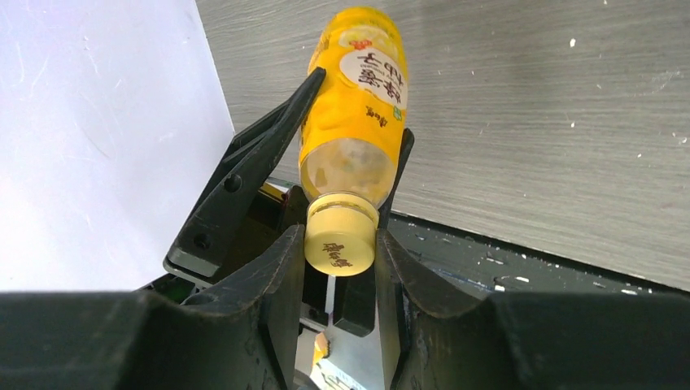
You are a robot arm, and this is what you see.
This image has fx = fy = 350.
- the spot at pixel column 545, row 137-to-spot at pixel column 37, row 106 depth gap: 24.5 cm.
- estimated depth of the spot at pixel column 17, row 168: 53.9 cm.
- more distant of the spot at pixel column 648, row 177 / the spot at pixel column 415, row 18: The spot at pixel column 415, row 18.
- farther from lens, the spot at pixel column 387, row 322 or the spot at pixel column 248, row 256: The spot at pixel column 248, row 256.
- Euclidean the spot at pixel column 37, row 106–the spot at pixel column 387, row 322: 68.4 cm.
